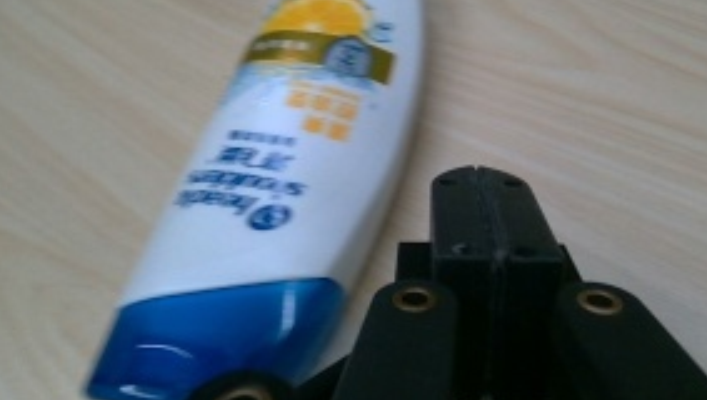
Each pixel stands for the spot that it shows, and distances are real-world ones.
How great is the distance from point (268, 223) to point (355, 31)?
7.0 centimetres

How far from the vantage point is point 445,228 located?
0.271ft

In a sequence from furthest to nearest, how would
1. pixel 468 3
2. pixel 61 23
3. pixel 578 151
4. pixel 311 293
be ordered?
pixel 61 23 → pixel 468 3 → pixel 578 151 → pixel 311 293

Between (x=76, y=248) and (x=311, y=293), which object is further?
(x=76, y=248)

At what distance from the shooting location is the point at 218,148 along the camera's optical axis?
0.155 m

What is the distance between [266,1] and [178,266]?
0.148 m

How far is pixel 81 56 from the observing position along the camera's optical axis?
0.254 m

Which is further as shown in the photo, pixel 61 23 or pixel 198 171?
pixel 61 23

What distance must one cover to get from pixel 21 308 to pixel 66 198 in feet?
0.134

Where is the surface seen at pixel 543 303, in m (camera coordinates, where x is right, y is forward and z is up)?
(0.026, 0.074, -0.014)

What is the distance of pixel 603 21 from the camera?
19.1 cm

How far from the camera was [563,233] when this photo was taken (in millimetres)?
153

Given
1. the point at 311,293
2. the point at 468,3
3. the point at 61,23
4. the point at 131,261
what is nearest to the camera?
the point at 311,293

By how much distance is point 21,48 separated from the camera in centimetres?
26.8

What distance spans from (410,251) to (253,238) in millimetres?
57

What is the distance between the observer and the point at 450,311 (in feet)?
0.225

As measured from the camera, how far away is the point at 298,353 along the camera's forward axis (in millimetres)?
135

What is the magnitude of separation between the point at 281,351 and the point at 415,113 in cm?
8.5

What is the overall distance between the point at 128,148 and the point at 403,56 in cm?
11.2

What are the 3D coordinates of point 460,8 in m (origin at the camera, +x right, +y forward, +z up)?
(0.044, 0.212, 0.077)

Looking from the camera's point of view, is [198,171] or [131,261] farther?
[131,261]

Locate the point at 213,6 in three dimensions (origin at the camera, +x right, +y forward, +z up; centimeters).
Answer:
(-6.3, 25.1, 8.8)

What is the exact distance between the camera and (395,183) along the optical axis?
0.536ft
